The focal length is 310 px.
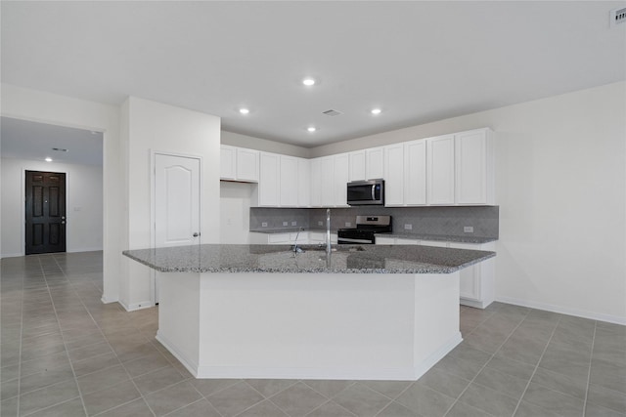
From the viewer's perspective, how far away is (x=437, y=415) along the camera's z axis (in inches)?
71.3

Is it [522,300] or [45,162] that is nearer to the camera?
[522,300]

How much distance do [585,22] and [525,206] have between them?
7.21 feet

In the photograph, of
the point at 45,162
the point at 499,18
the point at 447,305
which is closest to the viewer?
the point at 499,18

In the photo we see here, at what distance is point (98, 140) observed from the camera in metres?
5.82

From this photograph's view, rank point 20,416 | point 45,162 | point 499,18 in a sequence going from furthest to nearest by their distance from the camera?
1. point 45,162
2. point 499,18
3. point 20,416

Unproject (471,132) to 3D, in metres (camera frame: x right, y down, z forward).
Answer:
(2.08, -1.00, 4.02)

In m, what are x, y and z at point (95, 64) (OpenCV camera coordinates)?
(-2.07, -1.37, 2.92)

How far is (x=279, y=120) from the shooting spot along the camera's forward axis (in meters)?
4.70

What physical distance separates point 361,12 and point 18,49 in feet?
9.61

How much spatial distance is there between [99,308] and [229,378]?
8.62 feet

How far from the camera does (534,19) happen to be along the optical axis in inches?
87.2

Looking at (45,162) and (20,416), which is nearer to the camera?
(20,416)

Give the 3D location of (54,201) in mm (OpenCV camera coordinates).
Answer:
(-7222, -191, 8578)

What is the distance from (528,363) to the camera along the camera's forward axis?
243cm

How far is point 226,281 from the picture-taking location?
2.20 meters

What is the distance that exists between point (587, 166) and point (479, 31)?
7.58 ft

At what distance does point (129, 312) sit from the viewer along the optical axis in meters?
3.64

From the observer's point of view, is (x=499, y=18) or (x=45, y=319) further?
(x=45, y=319)

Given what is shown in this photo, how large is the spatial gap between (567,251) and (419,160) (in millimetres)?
2087

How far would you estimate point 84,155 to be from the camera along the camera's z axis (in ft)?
24.7

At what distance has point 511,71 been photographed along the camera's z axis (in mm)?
3037

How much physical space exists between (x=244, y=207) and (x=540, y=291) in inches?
180
